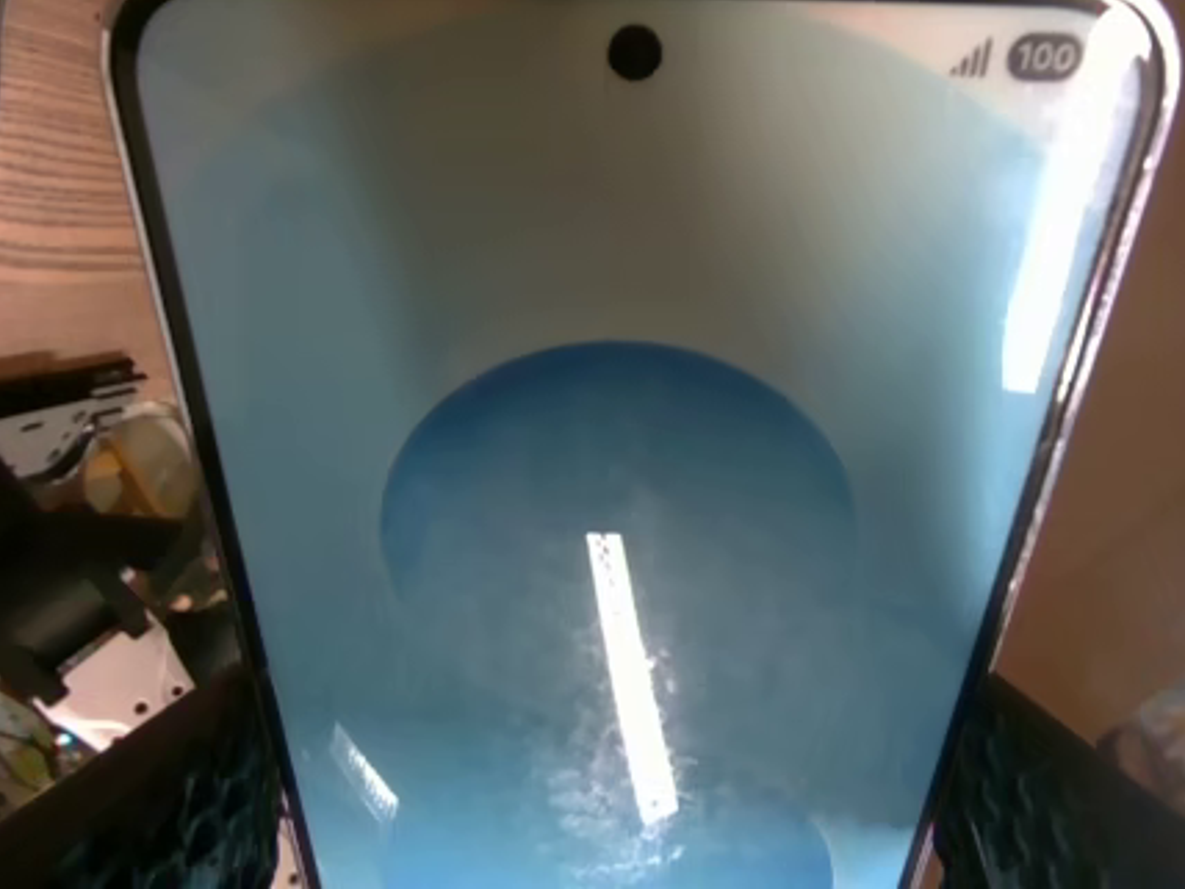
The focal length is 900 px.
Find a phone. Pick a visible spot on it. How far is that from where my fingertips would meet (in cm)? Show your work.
Where the fingertips would meet: at (601, 710), depth ≈ 9.5 cm
Phone: at (638, 236), depth ≈ 6.7 cm
Ahead = object depth − fingertip depth = 6.7 − 9.5 = -2.8 cm
Right of the fingertips ≈ 0.3 cm
Down from the fingertips ≈ -4.5 cm
Distance = √(ahead² + right² + down²) = √((-2.8)² + 0.3² + (-4.5)²) = 5.3 cm
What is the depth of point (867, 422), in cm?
7.3
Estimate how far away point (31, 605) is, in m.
0.43
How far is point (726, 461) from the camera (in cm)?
7.5
